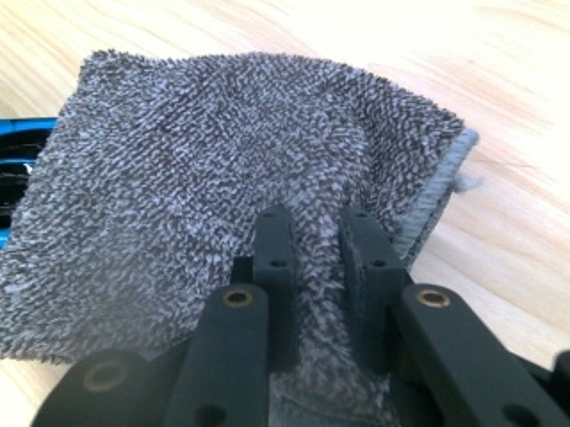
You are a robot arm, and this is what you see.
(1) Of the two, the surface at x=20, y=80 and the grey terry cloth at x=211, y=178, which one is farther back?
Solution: the surface at x=20, y=80
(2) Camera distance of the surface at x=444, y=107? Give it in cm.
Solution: approximately 18.6 centimeters
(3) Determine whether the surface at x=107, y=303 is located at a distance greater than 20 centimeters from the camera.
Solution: no
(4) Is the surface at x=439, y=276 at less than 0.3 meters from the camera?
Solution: yes
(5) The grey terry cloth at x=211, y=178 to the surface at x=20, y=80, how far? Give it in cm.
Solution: approximately 17.1 centimeters
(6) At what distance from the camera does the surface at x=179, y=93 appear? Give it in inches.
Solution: approximately 5.4 inches
